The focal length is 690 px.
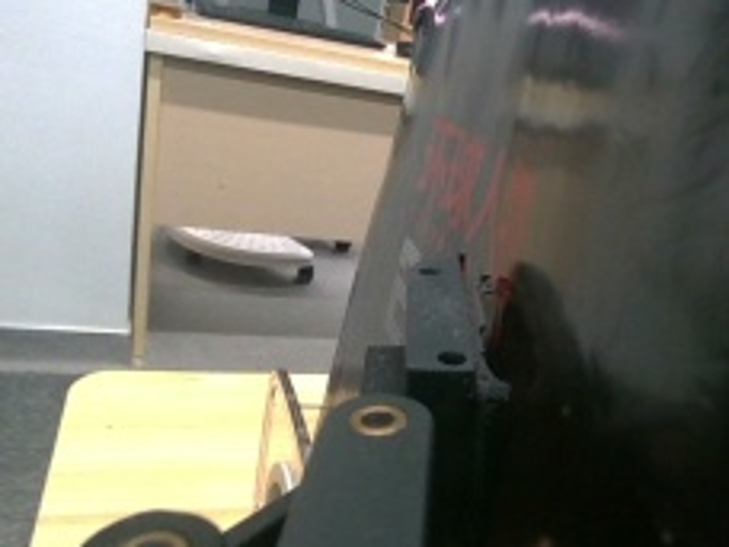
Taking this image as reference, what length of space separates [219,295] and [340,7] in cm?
82.5

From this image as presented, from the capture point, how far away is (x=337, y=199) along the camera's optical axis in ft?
5.03

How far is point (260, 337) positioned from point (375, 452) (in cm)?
169.0

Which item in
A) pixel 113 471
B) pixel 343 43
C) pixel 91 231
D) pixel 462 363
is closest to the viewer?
pixel 462 363

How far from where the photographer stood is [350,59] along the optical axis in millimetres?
1442

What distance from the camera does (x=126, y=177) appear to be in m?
1.41

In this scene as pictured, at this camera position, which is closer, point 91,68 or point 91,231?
point 91,68

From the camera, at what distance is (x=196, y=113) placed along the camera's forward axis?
55.09 inches

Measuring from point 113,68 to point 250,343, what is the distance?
0.69m

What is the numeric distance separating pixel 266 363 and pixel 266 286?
0.43m

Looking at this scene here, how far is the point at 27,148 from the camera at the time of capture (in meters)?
1.35

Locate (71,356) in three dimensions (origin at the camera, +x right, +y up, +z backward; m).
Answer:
(-0.615, -0.176, -1.516)

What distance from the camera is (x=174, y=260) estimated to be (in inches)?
81.70

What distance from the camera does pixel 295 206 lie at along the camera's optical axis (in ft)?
4.98

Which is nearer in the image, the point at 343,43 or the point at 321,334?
the point at 343,43

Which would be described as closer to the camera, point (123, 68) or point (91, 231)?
point (123, 68)

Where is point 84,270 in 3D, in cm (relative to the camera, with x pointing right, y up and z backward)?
(-56.9, 0.7, -146.5)

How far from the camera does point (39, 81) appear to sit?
131.1cm

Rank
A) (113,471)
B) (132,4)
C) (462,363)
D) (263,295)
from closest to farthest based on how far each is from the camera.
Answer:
(462,363) < (113,471) < (132,4) < (263,295)

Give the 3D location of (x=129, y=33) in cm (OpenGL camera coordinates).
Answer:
(-43.0, 44.3, -130.8)

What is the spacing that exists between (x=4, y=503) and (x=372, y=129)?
3.139 feet

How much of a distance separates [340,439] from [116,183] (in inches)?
56.65

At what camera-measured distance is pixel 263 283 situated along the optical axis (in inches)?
80.11
